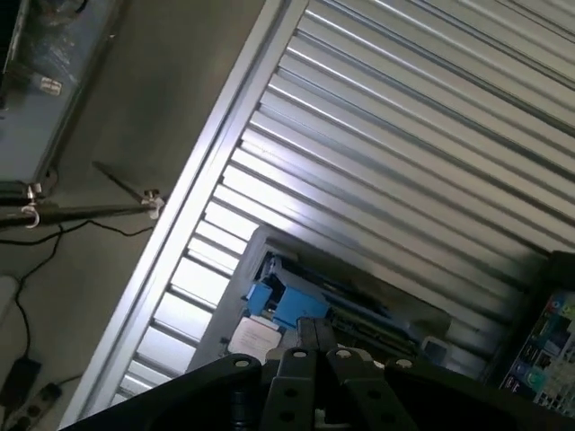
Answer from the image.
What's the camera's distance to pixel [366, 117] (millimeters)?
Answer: 345
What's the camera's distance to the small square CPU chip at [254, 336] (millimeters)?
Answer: 333
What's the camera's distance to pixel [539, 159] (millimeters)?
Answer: 346
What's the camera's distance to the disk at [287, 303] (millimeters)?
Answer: 191
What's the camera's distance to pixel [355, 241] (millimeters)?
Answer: 348
